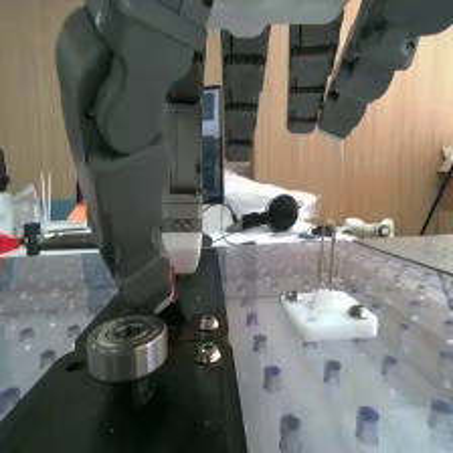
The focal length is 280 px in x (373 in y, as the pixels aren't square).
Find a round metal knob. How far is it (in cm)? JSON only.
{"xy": [130, 348], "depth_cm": 7.8}
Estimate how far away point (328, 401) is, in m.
0.094
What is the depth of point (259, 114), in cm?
251.5
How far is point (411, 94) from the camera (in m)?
2.700
